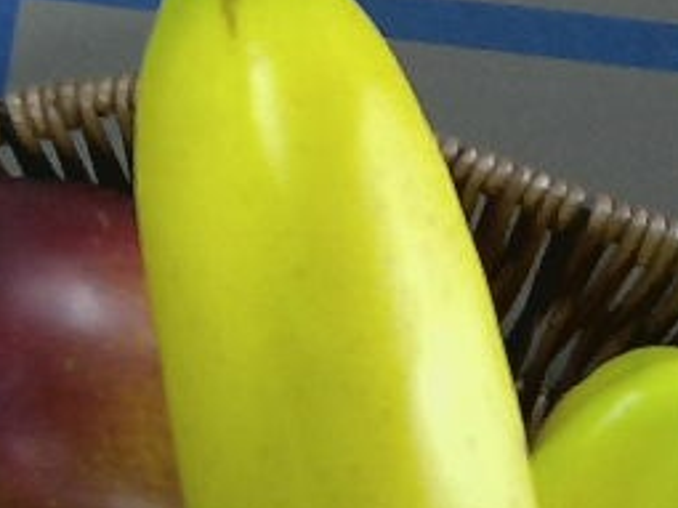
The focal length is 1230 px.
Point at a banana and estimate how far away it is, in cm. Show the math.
Position in the image: (339, 389)
Endpoints: (163, 366), (494, 311)
Size in the image = √((494 − 163)² + (366 − 311)²) = 336 px
True size ≈ 3.9 cm
Depth = focal length × true size / size in the image = 1230 × 3.9 / 336 = 14.3 cm
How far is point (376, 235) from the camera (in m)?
0.137
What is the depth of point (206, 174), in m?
0.142
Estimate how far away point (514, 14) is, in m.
0.260
